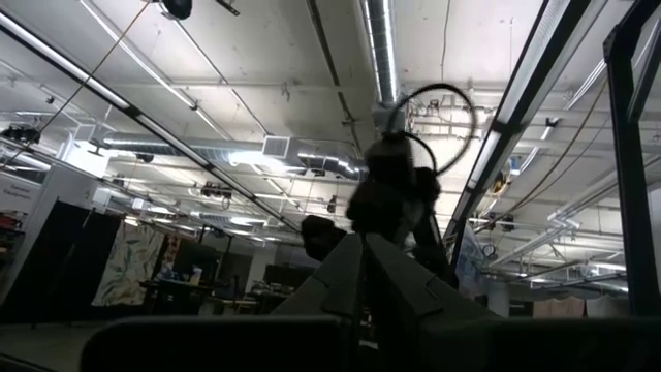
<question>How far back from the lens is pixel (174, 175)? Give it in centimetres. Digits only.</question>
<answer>557</answer>
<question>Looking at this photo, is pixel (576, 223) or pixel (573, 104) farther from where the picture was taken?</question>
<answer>pixel (576, 223)</answer>
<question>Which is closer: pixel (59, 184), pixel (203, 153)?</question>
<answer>pixel (203, 153)</answer>
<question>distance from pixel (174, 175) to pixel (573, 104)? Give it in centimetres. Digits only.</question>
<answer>547</answer>
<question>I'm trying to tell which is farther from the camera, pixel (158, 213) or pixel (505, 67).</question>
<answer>pixel (158, 213)</answer>
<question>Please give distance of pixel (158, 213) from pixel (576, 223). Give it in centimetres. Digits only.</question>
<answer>632</answer>
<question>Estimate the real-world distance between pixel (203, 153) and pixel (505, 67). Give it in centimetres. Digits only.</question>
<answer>329</answer>
